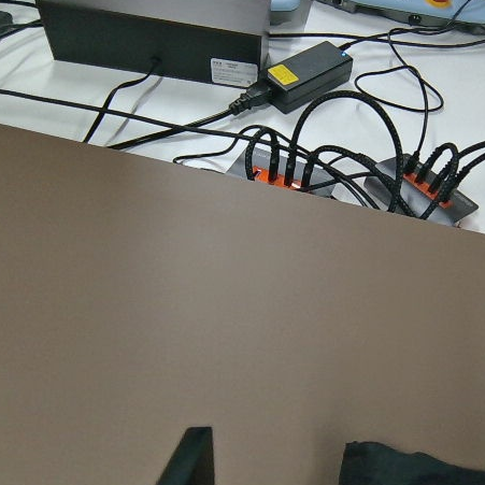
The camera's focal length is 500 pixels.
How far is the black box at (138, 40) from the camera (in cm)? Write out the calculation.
Real size ≈ 22.0 cm
Opposite edges: (48, 40), (267, 40)
Apparent size = 267 − 48 = 219 px
Depth = focal length × real size / apparent size = 500 × 22.0 / 219 = 50.2 cm
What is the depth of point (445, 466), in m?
0.273
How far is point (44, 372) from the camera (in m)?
0.273
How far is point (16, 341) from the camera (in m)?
0.282
